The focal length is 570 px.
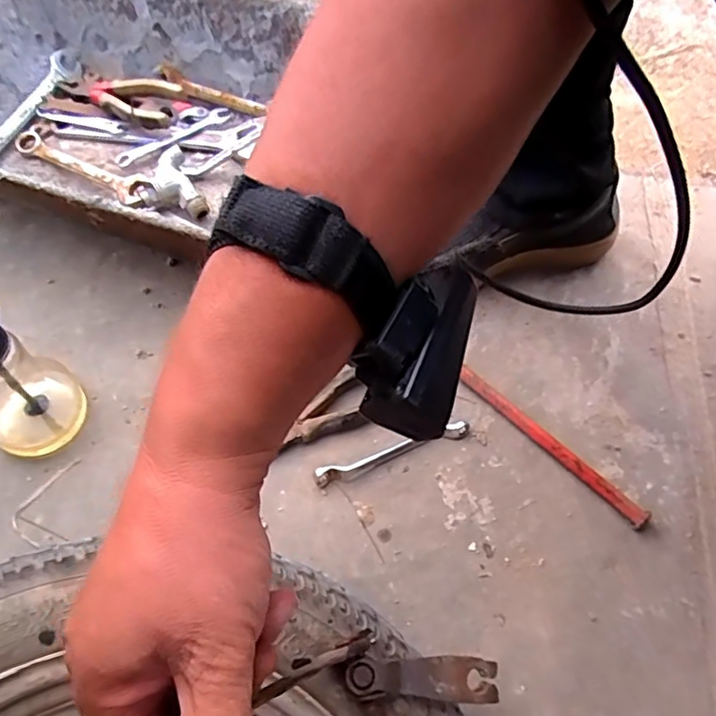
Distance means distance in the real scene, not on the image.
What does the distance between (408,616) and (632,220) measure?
48.5 centimetres

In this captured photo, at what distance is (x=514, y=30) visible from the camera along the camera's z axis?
0.205 meters

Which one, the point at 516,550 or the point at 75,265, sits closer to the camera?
the point at 516,550

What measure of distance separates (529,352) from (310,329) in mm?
387

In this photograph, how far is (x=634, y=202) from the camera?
0.658 meters

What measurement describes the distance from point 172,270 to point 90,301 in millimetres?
83

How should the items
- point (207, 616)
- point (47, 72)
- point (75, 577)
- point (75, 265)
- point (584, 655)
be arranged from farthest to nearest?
point (47, 72) → point (75, 265) → point (584, 655) → point (75, 577) → point (207, 616)

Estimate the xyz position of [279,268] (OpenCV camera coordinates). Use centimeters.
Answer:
(-2.7, -3.0, 19.7)

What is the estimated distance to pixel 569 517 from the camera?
1.519 feet

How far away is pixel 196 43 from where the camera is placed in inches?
25.86

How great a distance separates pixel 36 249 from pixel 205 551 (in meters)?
0.496

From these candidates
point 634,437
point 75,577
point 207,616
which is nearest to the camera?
point 207,616

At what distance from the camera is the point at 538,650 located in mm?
409

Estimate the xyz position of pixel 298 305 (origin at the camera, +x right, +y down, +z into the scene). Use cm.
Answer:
(-2.1, -1.7, 20.0)

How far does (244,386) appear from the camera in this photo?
0.197m

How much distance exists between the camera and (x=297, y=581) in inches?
13.37

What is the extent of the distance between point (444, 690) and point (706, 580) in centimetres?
26.1

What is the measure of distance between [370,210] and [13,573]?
283mm

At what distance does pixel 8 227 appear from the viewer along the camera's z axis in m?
0.585

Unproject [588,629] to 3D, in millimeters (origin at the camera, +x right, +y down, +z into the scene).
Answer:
(172, 204, 421)

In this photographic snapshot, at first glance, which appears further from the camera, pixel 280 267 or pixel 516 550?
pixel 516 550

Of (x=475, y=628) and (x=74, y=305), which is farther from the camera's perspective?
(x=74, y=305)

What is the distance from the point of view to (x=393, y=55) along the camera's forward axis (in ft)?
0.628
